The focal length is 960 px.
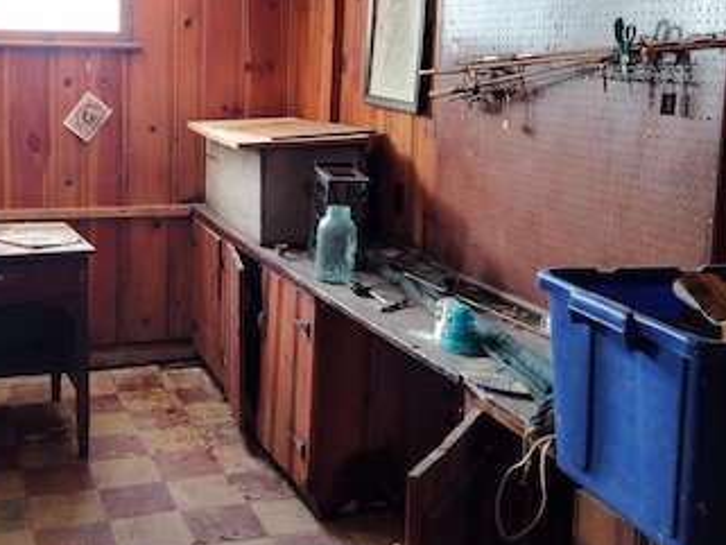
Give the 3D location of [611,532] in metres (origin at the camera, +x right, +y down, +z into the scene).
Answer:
(0.44, 0.46, 1.88)

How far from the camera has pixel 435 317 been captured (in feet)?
9.00

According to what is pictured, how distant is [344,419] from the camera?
10.4ft

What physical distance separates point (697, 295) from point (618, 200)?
78 cm

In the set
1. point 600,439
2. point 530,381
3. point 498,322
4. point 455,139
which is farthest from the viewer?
point 455,139

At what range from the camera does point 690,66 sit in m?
2.23

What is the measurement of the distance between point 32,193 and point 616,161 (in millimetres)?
2771

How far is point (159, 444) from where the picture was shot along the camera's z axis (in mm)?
3700

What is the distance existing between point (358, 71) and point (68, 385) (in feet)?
6.20

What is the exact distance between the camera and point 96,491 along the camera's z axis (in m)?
3.29

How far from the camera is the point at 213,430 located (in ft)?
12.7

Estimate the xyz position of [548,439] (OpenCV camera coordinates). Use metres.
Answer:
(0.34, 0.31, 1.94)

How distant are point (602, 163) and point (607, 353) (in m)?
0.98

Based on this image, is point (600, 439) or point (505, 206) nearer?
point (600, 439)

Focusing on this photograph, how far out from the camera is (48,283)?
335cm

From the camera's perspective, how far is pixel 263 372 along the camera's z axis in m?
3.54

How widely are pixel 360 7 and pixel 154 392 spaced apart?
1885 millimetres

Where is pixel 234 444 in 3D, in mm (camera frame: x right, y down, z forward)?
(-501, 657, 3745)

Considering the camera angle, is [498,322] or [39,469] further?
[39,469]

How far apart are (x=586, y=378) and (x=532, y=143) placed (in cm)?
122

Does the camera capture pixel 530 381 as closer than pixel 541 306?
Yes

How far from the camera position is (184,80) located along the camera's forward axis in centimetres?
440

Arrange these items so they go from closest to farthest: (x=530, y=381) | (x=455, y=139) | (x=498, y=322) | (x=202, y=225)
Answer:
1. (x=530, y=381)
2. (x=498, y=322)
3. (x=455, y=139)
4. (x=202, y=225)
